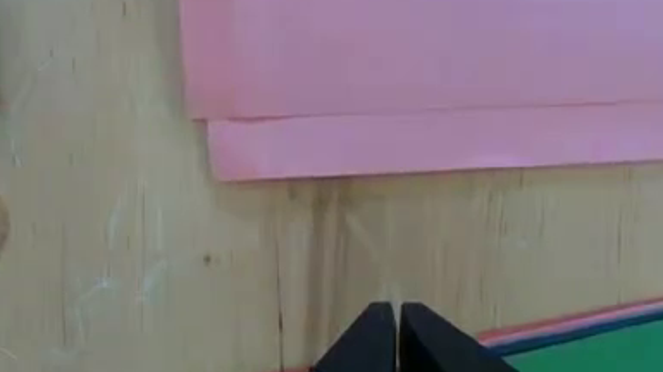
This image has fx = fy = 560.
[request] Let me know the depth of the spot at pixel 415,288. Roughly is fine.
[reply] Roughly 16 centimeters
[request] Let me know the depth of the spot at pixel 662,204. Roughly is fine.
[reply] Roughly 17 centimeters
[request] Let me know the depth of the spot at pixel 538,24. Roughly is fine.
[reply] Roughly 17 centimeters
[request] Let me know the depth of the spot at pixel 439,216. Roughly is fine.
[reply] Roughly 16 centimeters
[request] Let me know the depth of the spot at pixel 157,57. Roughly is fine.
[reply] Roughly 16 centimeters
